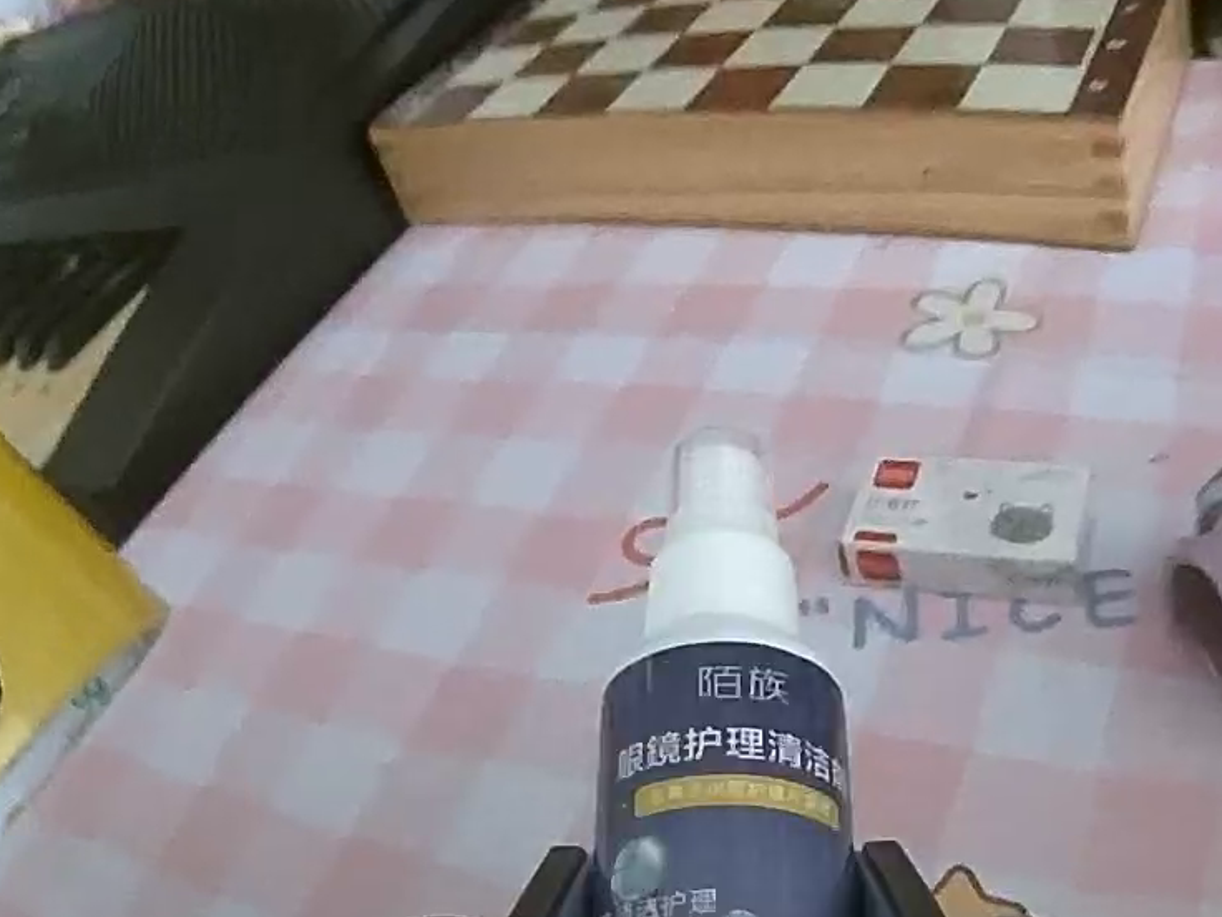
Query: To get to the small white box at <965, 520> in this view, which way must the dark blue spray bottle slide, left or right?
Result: right
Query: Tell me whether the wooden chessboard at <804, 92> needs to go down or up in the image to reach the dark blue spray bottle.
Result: down
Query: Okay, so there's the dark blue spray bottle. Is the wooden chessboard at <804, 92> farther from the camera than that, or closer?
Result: farther
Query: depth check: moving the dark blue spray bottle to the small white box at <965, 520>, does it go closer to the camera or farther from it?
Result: farther
